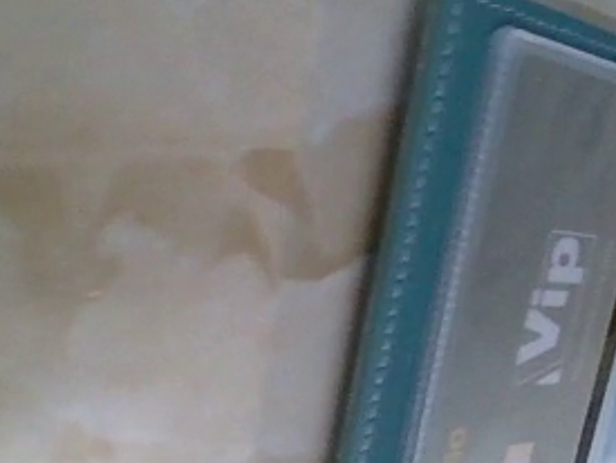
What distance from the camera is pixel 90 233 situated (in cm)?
11.3

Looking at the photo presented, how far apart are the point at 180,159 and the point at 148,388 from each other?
1.26 inches

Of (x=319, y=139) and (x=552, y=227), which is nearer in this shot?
(x=319, y=139)

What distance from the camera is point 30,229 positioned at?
108 millimetres

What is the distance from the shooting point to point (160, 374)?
0.405 feet

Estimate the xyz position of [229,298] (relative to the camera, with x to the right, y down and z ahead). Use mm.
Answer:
(-11, 10, 128)

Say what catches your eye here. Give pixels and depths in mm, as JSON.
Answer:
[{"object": "grey VIP card", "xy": [538, 325], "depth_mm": 163}]

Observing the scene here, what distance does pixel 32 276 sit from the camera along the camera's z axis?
0.11 m

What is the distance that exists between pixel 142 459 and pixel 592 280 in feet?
0.31

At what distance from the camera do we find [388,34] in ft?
0.45

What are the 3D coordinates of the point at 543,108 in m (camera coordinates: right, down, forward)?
(0.040, -0.021, 0.152)

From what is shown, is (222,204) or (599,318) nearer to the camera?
(222,204)

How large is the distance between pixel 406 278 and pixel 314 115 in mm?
30

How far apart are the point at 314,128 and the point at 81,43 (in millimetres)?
38

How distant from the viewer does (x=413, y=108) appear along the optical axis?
13.9 centimetres

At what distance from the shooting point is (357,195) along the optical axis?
0.14 meters

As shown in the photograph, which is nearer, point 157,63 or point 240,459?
point 157,63

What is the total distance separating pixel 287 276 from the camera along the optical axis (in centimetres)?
13.4
